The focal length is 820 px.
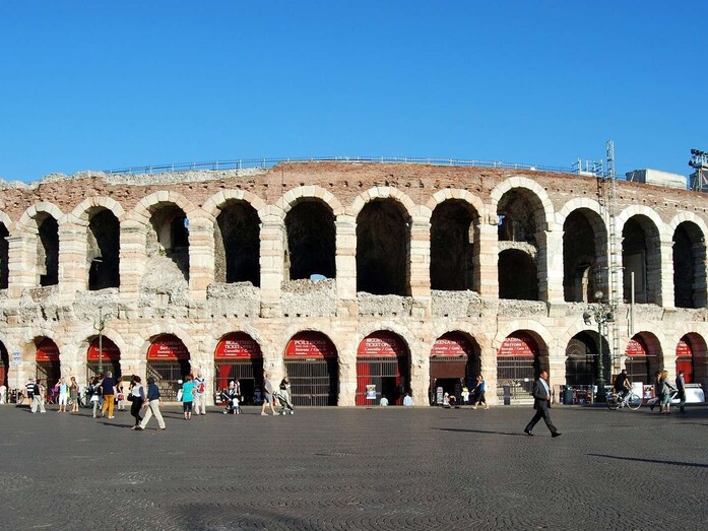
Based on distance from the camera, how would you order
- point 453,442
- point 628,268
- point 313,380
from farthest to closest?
point 628,268, point 313,380, point 453,442

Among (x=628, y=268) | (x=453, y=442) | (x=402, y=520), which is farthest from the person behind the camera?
(x=628, y=268)

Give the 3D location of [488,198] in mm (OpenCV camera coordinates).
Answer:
(5292, -2645, 32293)

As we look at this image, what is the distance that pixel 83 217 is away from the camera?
33135 mm

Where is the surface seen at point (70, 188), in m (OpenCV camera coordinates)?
(-11.48, -3.13, 33.23)

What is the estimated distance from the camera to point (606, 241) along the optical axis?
33711mm

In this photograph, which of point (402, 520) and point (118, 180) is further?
point (118, 180)

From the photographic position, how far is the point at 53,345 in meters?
33.7

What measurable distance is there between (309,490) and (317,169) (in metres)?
22.1

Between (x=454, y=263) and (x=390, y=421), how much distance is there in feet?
51.3

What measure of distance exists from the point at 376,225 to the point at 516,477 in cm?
2484

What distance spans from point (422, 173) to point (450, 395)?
8766 mm

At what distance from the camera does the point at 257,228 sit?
35.5 meters

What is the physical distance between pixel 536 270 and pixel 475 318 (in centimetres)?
441

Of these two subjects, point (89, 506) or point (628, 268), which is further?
point (628, 268)

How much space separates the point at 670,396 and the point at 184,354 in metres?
17.8

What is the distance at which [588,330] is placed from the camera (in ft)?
109

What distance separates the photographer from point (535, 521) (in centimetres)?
870

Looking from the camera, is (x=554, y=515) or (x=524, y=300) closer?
(x=554, y=515)

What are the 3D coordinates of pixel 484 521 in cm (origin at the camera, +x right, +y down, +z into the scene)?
(139, 273, 874)

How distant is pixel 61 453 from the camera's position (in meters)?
15.0

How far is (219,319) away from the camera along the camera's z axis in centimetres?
3113

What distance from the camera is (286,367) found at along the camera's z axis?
1239 inches
